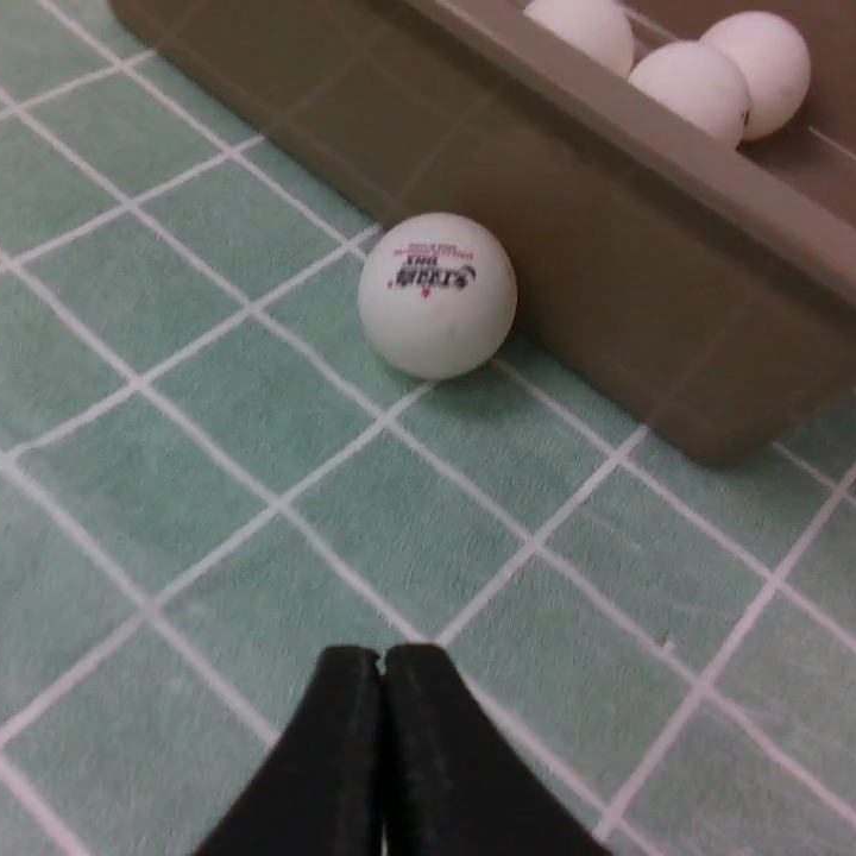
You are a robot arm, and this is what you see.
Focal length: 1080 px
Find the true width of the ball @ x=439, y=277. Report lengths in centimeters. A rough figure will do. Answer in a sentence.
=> A gripper closing on the ball @ x=439, y=277 needs an opening of about 4 cm.
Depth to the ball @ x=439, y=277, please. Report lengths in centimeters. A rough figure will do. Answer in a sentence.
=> In this image, the depth of the ball @ x=439, y=277 is roughly 26 cm.
